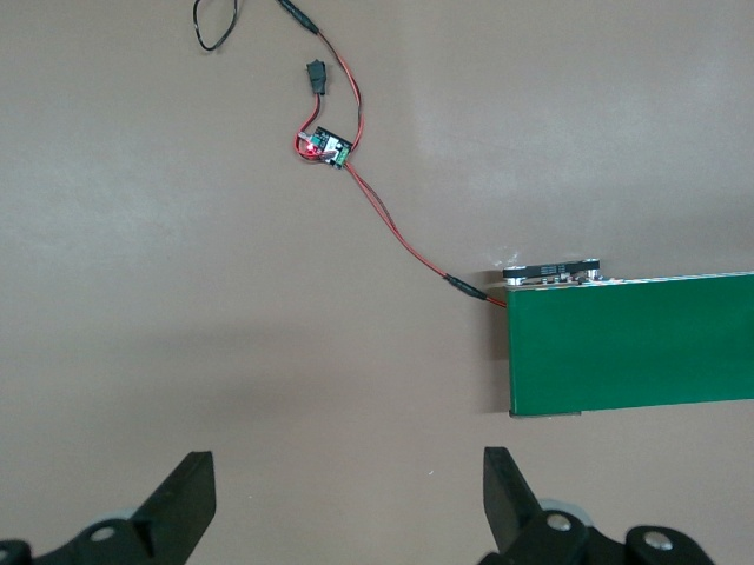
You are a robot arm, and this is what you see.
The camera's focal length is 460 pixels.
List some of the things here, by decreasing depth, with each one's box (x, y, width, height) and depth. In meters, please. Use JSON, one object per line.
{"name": "black cable connector", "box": [443, 274, 45, 27], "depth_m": 0.585}
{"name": "small circuit board", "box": [307, 127, 45, 43], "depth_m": 0.558}
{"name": "black cable connector", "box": [307, 60, 19, 35], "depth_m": 0.545}
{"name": "small circuit board", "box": [503, 259, 101, 28], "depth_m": 0.542}
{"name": "green battery pack", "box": [507, 272, 247, 145], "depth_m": 0.521}

